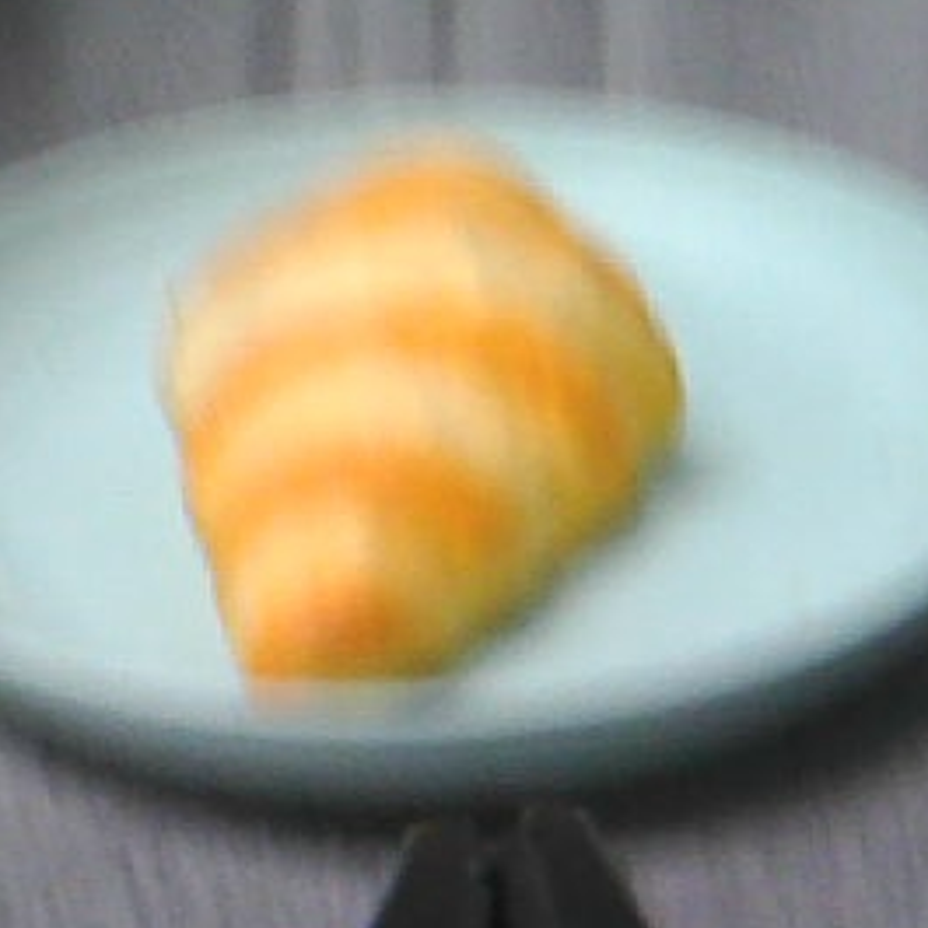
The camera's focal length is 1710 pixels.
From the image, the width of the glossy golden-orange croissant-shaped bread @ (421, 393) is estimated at 0.077 metres.
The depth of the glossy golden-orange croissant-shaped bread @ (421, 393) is 0.245 metres.
